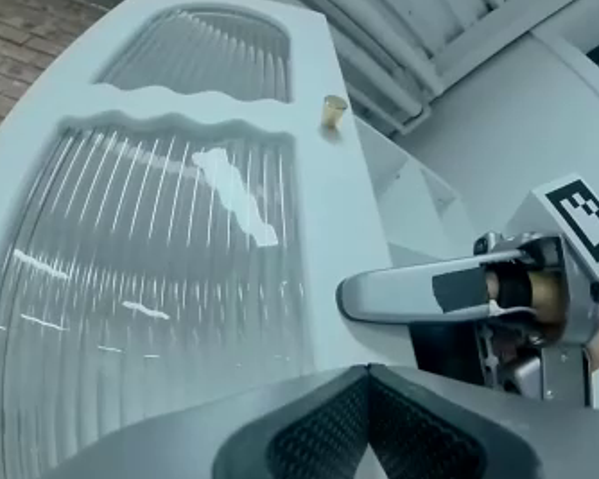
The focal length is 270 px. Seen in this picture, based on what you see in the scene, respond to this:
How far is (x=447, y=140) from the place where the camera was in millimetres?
1234

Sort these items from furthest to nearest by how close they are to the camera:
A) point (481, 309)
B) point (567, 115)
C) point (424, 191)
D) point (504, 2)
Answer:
point (504, 2), point (567, 115), point (424, 191), point (481, 309)

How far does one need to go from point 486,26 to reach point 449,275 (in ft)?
5.62

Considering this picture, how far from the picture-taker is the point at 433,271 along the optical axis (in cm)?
11.6

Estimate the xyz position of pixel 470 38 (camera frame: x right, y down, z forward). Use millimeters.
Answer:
(872, -1114, 1064)

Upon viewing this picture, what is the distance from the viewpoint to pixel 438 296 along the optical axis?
11.3 cm

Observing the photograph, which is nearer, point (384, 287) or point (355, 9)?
point (384, 287)

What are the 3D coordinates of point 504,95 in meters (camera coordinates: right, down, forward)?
(0.975, -0.725, 0.985)

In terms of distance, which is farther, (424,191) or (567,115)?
(567,115)

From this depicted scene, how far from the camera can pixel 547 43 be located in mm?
785

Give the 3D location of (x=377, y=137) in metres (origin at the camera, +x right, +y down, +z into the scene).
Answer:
(0.178, -0.244, 0.595)

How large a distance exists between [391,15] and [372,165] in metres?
1.08

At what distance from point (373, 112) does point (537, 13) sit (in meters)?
1.04

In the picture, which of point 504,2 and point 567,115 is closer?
point 567,115

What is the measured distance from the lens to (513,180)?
35.75 inches

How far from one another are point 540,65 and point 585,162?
23.01 inches

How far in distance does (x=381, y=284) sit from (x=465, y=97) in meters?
1.56

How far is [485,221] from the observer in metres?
0.99

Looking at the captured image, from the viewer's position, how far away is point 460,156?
1156mm

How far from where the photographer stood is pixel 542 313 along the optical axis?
0.343ft

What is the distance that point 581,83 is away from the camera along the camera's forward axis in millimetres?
662

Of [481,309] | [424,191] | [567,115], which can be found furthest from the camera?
[567,115]

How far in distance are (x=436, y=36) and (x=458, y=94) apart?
359 mm
